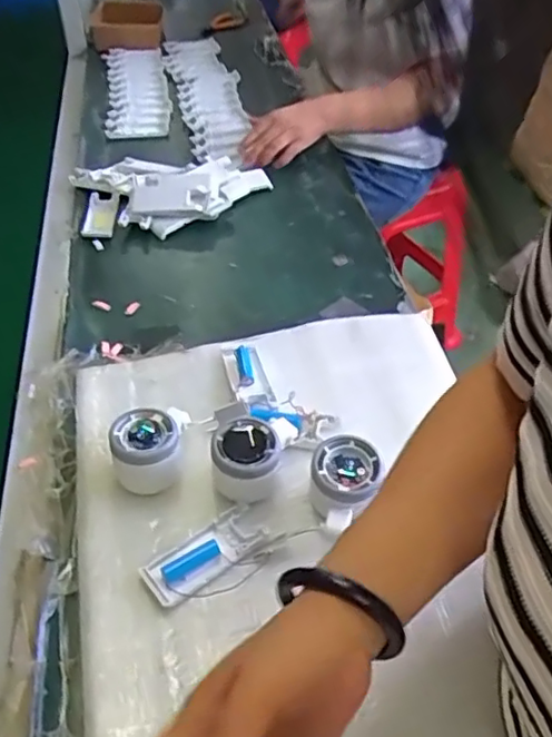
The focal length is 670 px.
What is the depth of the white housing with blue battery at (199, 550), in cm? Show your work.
Endpoints: (154, 597), (258, 526)
Physical size: about 10.1 cm
Size in pixels = sqrt((258 - 154)^2 + (597 - 526)^2) = 126 px
Depth = focal length * physical size / size in pixels = 670 * 10.1 / 126 = 53.7 cm
